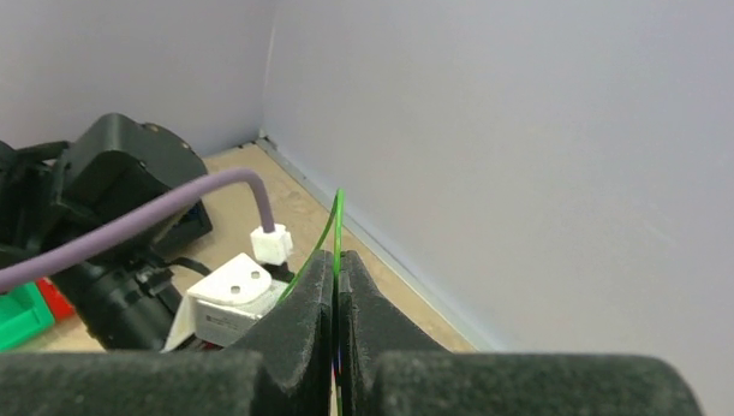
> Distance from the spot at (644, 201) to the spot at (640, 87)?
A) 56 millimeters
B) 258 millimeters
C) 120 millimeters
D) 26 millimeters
C) 120 millimeters
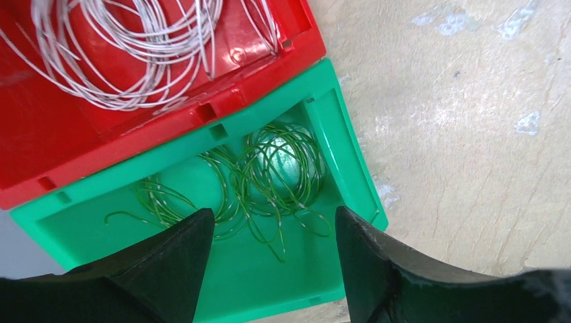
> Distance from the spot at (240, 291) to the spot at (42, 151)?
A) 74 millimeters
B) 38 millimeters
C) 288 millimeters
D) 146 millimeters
D) 146 millimeters
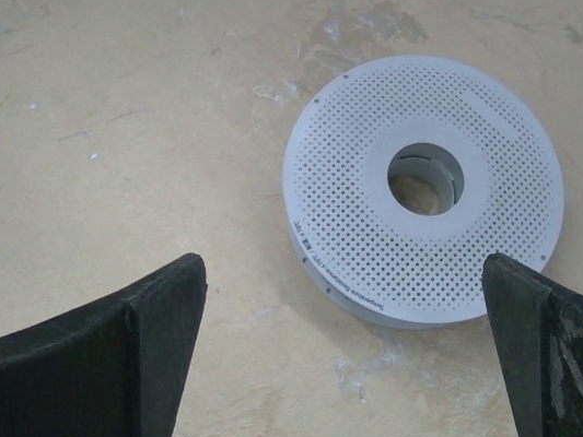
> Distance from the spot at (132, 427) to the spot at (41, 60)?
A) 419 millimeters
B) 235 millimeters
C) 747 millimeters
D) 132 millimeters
A) 419 millimeters
